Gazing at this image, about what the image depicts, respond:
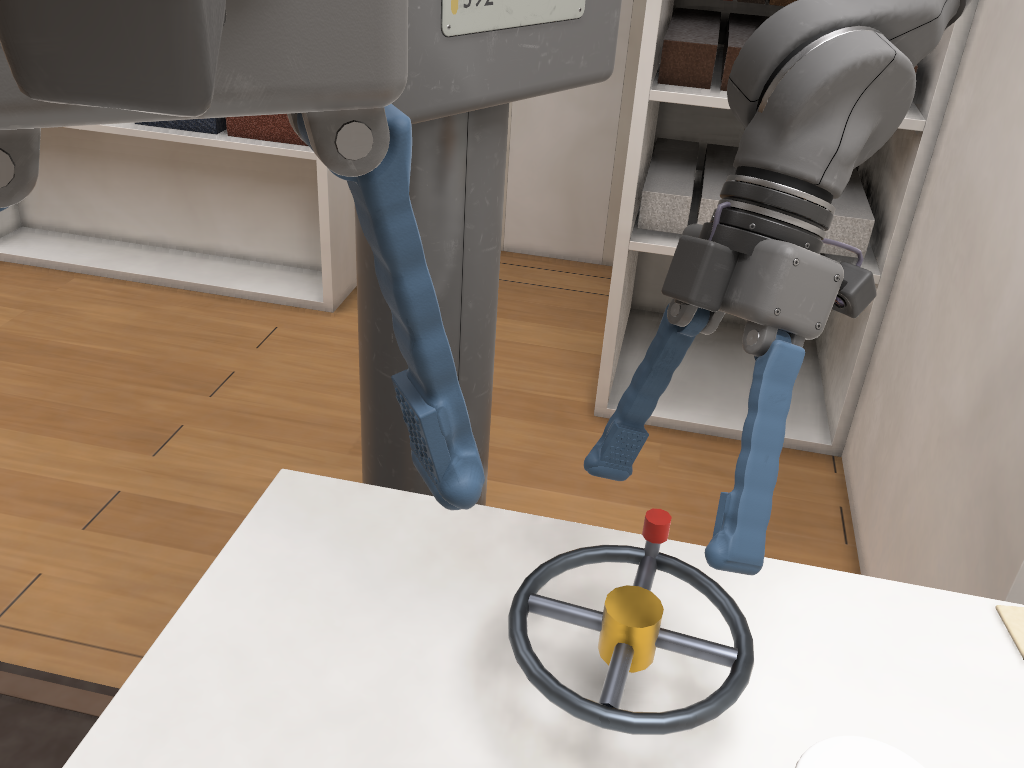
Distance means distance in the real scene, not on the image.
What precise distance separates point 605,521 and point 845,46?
154.9cm

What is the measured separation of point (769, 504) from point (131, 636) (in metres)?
1.42

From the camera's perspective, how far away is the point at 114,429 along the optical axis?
2125 mm

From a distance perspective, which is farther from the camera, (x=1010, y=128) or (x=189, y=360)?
(x=189, y=360)

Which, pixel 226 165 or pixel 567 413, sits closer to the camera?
pixel 567 413

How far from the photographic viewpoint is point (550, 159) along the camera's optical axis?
296.2 centimetres

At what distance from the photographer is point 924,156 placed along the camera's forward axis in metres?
1.83

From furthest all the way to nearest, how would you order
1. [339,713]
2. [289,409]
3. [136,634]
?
[289,409]
[136,634]
[339,713]

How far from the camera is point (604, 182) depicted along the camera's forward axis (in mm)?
2962

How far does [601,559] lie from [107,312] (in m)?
2.34

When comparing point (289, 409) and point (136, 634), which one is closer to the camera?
point (136, 634)

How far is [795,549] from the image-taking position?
75.15 inches

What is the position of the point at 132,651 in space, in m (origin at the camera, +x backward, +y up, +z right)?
(-1.574, -0.457, -0.648)

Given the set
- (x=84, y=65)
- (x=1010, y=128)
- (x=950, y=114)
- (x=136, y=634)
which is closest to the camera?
(x=84, y=65)

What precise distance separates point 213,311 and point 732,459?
1.51m

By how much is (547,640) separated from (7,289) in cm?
257.7

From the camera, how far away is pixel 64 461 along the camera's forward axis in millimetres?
2012

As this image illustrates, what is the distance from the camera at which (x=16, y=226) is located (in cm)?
298.6

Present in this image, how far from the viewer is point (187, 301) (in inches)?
106.07

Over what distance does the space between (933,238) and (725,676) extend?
53.58 inches

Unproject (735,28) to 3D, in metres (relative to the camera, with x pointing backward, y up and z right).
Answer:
(-2.048, 0.789, 0.496)

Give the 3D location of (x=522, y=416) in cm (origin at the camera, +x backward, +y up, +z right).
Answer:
(-227.7, -8.0, 2.6)

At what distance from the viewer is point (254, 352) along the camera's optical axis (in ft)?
8.09
